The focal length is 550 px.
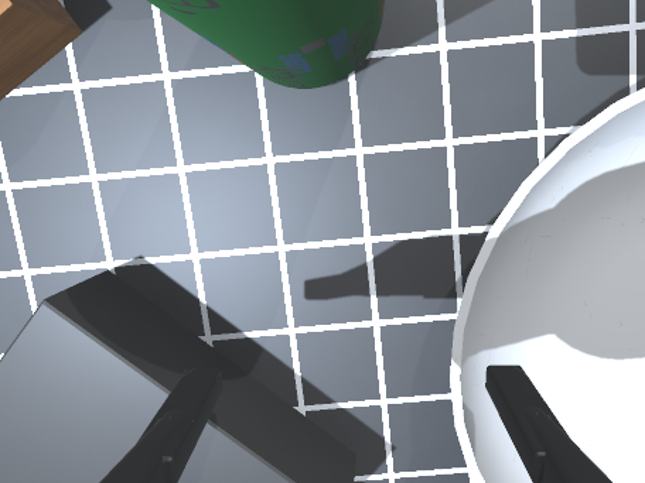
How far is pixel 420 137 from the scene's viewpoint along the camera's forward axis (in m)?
0.192

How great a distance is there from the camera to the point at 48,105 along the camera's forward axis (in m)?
0.202

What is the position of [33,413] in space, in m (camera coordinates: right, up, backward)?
(-0.089, -0.053, -0.175)

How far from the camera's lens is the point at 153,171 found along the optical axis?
20.2cm

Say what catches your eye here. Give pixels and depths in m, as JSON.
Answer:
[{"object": "box", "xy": [84, 422], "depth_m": 0.174}]

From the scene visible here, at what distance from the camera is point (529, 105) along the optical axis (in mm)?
187

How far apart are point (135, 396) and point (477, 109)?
0.146 metres

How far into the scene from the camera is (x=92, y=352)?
17.0cm

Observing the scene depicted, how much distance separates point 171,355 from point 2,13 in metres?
0.111

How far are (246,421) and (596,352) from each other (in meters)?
0.128

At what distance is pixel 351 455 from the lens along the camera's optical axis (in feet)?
0.688

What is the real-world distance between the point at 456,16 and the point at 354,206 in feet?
0.239

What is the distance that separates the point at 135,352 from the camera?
0.176 metres

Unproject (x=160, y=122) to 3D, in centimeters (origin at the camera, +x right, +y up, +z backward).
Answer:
(-5.6, 4.2, -19.9)

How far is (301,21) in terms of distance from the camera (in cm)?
9.8
